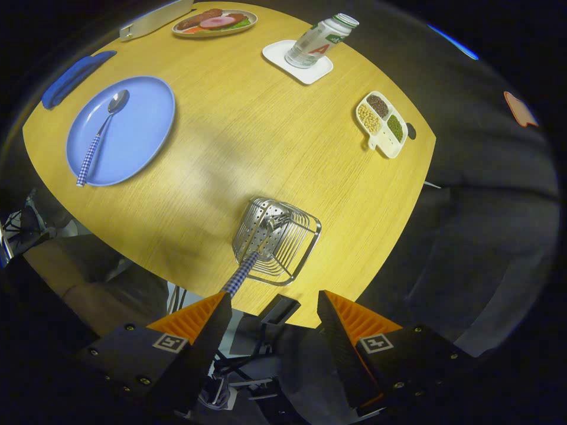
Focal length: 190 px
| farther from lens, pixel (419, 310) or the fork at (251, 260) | Pixel (419, 310). |
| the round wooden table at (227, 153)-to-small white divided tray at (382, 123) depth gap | 67 mm. |
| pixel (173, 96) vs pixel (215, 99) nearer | Pixel (173, 96). |
